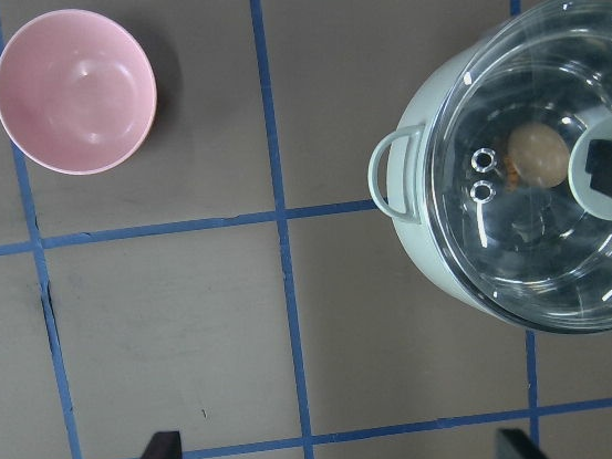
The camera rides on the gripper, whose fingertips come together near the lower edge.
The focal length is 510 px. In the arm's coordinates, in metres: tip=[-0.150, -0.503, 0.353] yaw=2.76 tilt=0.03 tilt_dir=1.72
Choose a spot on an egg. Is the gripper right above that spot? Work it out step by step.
Egg: pixel (539, 152)
Where the gripper would land: (302, 268)
Gap right in the picture ≈ 0.194 m
Gap up in the picture ≈ 0.108 m
Picture right, in the arm's axes = (cos(yaw), sin(yaw)) = (cos(2.76), sin(2.76)) = (-0.928, 0.372)
Picture up, in the arm's axes = (-sin(yaw), cos(yaw)) = (-0.372, -0.928)
Move = gap right × picture right + gap up × picture up = 0.194 × (-0.928, 0.372) + 0.108 × (-0.372, -0.928) = (-0.220, -0.028) m
Target = tip + move = (-0.150, -0.503) + (-0.220, -0.028) = (-0.370, -0.531) m
Length of the move = √((-0.220)² + (-0.028)²) = 0.222 m
Lined up (within 0.02 m)? 0.222 ≥ 0.02, so no
